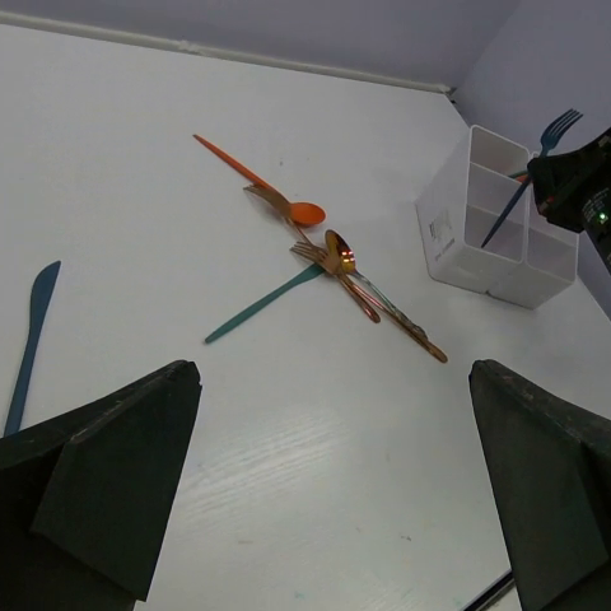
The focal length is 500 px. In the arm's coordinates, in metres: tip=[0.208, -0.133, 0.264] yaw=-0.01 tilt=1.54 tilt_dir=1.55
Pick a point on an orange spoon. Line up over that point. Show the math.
Orange spoon: at (306, 213)
Where the gripper would land: (170, 545)
Offset right in the image ≈ 0.071 m
Offset up in the image ≈ 0.354 m
Image right, in the arm's axes = (cos(yaw), sin(yaw)) = (cos(-0.01), sin(-0.01)) = (1.000, -0.010)
Image up, in the arm's axes = (-sin(yaw), cos(yaw)) = (0.010, 1.000)
Move = offset right × image right + offset up × image up = 0.071 × (1.000, -0.010) + 0.354 × (0.010, 1.000) = (0.075, 0.353) m
Target = tip + move = (0.208, -0.133) + (0.075, 0.353) = (0.283, 0.220) m
Distance to move = √(0.075² + 0.353²) = 0.361 m
Already lined up (within 0.02 m)? 0.361 ≥ 0.02, so no
